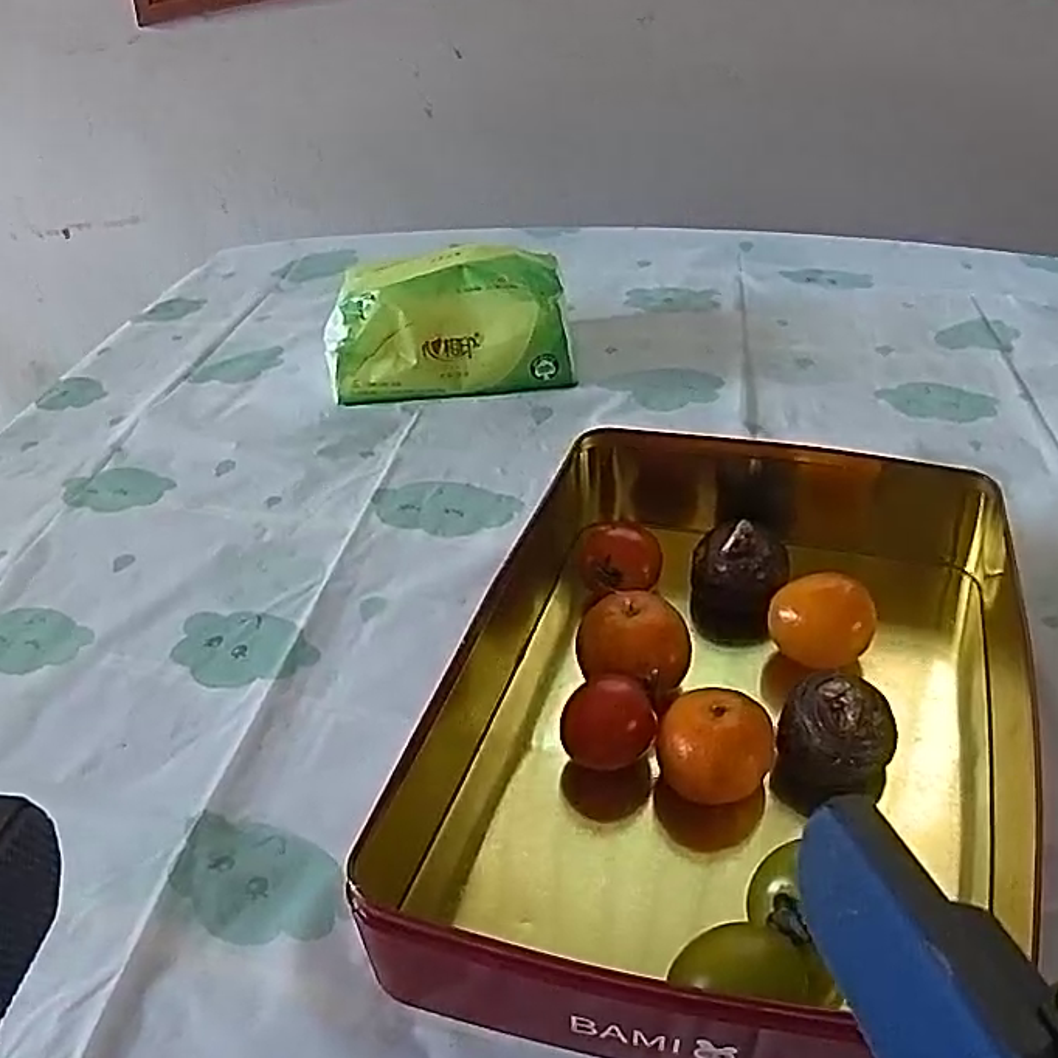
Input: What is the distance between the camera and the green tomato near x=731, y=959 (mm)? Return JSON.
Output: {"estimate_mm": 210}
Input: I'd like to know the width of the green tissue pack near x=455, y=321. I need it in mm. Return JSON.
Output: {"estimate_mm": 84}
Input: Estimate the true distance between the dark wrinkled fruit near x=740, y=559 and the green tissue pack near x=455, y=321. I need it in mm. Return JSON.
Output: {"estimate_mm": 231}
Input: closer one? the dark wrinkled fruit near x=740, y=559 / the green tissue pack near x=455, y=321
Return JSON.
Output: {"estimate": "dark wrinkled fruit"}
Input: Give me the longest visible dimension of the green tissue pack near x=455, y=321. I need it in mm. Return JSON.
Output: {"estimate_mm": 132}
